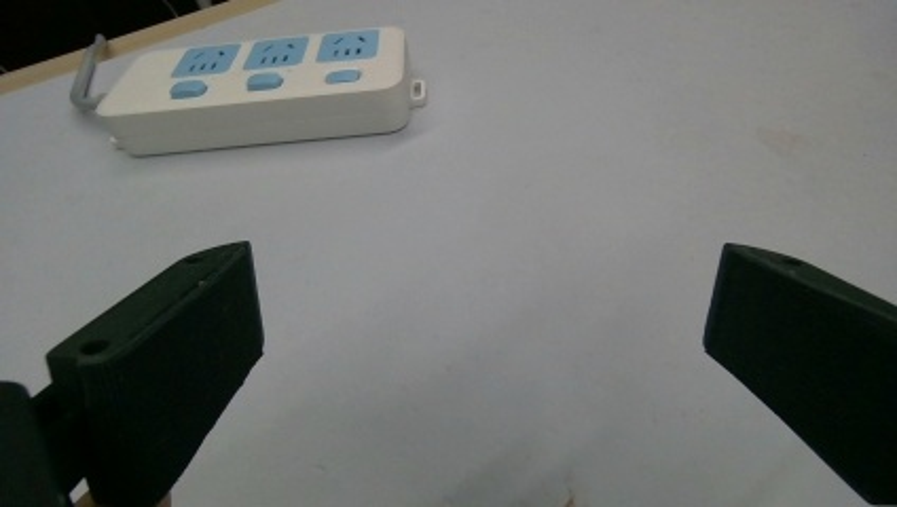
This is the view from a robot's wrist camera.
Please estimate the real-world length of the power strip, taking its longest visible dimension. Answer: about 16.7 cm
